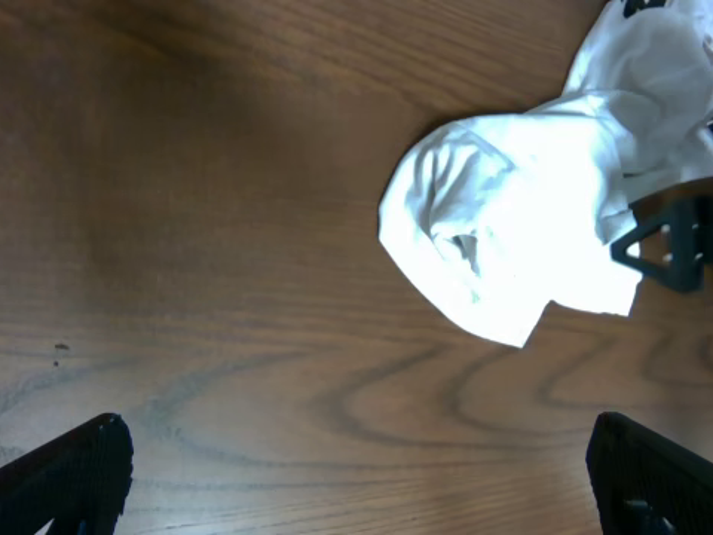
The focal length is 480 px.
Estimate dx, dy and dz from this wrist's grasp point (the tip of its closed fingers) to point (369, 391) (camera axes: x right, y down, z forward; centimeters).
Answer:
(1.1, 5.3, 24.2)

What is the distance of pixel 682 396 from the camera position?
493 millimetres

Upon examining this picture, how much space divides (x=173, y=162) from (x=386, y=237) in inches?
5.92

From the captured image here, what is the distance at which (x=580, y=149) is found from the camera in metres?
0.396

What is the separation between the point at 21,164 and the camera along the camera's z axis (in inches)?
10.00

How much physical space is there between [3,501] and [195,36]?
0.298 meters

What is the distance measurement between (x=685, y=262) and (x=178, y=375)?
33.8 centimetres

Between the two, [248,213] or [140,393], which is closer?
[140,393]

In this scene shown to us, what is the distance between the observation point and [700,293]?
51.6 cm

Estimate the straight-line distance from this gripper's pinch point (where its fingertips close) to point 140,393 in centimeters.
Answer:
21.9

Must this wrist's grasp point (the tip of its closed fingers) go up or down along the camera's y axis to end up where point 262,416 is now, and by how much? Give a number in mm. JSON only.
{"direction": "down", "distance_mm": 60}

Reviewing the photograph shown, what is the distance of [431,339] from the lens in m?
0.362

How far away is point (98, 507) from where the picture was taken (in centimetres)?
8.5

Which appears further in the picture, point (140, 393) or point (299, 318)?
point (299, 318)

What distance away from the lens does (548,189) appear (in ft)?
1.243

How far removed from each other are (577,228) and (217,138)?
28.4cm

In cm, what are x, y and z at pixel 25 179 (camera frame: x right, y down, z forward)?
(-17.8, -4.7, 25.5)

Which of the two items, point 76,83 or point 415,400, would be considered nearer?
point 76,83

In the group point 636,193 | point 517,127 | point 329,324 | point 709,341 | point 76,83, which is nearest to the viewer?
point 76,83

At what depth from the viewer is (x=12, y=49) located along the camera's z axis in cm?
25.5

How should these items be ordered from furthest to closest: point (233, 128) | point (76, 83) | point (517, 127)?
point (517, 127) > point (233, 128) > point (76, 83)

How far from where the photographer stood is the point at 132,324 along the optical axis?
0.274 m

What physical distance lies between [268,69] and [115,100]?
98mm

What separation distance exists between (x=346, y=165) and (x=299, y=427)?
0.590 ft

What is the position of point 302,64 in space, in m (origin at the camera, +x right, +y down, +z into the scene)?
(-0.037, -0.139, 0.329)

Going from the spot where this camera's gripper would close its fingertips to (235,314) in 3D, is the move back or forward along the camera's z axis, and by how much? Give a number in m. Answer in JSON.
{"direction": "forward", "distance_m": 0.204}

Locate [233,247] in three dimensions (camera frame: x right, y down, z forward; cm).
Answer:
(-7.7, -1.3, 30.1)
